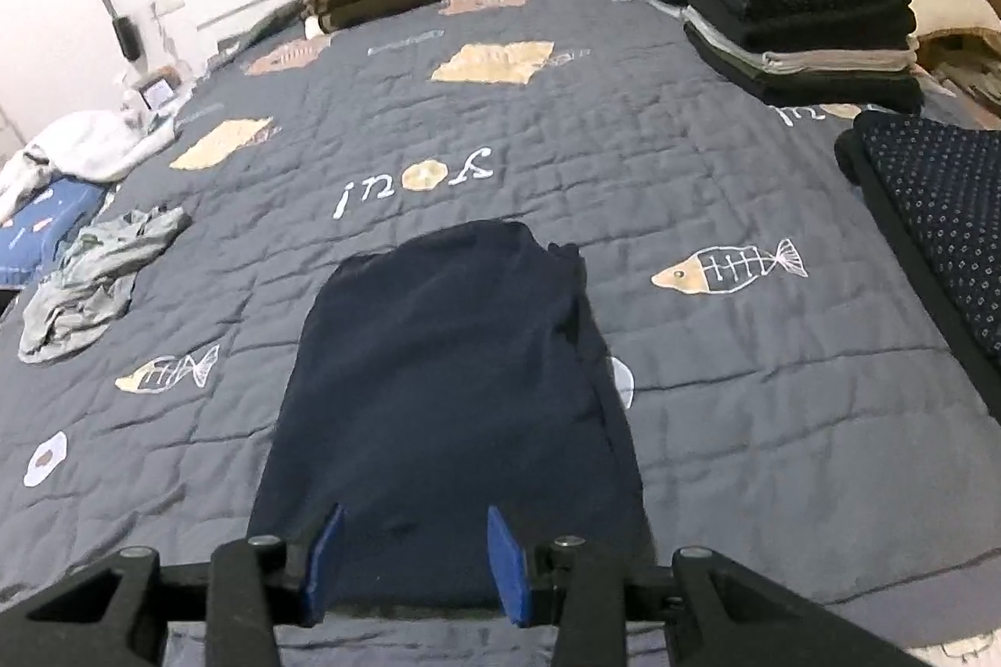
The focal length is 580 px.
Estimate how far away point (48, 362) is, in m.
0.697
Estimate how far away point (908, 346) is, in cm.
32.3
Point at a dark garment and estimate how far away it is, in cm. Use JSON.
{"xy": [816, 87], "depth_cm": 53.6}
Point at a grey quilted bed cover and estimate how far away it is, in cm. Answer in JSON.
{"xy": [812, 436], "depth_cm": 31.6}
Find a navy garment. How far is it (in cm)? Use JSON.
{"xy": [451, 386], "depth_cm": 40.7}
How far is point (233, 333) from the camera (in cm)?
59.5
